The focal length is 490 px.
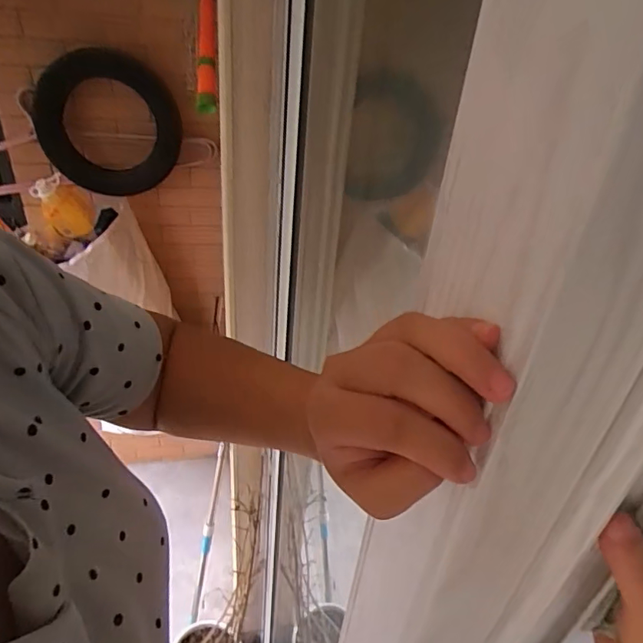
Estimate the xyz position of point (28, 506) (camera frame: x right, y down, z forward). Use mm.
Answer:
(-130, 82, 219)

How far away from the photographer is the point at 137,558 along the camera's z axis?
294 millimetres

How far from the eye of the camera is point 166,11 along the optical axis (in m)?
1.288

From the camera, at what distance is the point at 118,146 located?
1.507 meters

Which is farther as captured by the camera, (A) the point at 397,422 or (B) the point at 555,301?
(A) the point at 397,422

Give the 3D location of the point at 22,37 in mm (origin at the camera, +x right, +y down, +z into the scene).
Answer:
(-823, -781, 1355)

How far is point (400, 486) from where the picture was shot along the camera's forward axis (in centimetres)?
20.3

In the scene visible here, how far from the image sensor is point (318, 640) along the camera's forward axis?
1.488m

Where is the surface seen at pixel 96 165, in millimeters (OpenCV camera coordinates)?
(-694, -481, 1517)

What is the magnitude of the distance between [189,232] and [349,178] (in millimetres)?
581

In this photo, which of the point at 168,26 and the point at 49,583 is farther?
the point at 168,26

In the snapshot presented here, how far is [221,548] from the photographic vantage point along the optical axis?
206.1cm

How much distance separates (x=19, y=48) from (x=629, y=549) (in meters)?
1.732

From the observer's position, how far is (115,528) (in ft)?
0.931

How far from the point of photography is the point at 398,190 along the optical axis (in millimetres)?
1542

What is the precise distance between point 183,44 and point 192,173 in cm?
37.5

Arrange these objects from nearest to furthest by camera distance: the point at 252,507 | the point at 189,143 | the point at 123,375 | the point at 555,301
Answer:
the point at 555,301, the point at 123,375, the point at 252,507, the point at 189,143

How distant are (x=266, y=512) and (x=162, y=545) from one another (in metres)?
0.869

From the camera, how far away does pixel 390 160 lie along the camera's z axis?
143.5 centimetres

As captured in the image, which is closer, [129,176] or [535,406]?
[535,406]

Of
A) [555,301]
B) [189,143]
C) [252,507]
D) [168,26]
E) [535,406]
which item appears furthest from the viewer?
[189,143]

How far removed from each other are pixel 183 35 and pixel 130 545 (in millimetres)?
1366

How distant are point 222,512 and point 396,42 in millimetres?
1806
